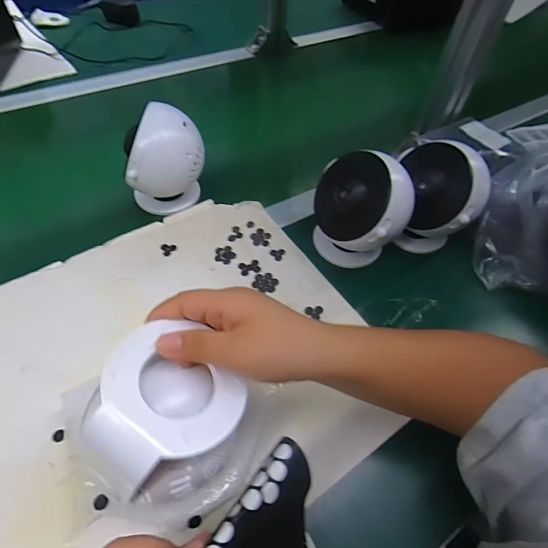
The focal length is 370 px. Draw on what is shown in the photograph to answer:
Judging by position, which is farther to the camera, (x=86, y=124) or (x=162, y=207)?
(x=86, y=124)

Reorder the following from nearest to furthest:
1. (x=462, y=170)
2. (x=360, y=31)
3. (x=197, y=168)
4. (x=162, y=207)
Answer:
(x=462, y=170) → (x=197, y=168) → (x=162, y=207) → (x=360, y=31)

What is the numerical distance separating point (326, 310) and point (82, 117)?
1.152m

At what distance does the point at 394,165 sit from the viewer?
382 millimetres

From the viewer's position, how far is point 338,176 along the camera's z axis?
408 millimetres

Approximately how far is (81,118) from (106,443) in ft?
4.107

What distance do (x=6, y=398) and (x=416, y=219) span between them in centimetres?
45.8

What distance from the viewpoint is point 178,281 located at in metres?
0.420

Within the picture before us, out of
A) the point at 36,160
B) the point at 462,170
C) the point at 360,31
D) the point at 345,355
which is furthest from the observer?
the point at 36,160

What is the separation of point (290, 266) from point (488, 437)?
257 millimetres

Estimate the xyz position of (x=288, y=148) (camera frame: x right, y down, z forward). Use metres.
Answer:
(0.040, -0.362, 1.056)

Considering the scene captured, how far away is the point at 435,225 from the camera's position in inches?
16.36

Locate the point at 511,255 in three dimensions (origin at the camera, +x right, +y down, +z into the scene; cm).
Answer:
(27.8, -2.1, 43.0)

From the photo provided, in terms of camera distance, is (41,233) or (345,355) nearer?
(345,355)

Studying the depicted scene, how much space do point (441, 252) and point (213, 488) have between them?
1.234ft

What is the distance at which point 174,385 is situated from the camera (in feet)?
0.778

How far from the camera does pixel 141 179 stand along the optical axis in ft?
1.374

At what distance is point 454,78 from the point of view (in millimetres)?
484

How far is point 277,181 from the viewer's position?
3.592 feet

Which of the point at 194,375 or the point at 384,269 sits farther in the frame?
the point at 384,269

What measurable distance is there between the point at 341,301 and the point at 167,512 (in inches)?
10.11

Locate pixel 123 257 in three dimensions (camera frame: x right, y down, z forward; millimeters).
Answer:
(-176, -19, 430)

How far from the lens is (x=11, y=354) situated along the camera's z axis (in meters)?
0.353
